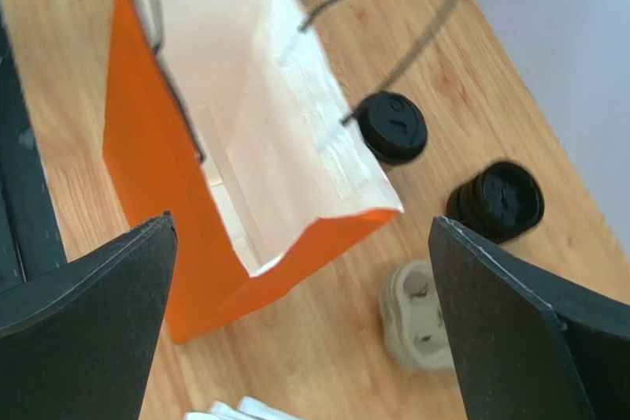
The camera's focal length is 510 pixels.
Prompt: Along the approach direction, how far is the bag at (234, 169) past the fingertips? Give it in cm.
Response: Roughly 24.3 cm.

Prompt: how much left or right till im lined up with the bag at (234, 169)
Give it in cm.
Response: 7.2 cm to the left.

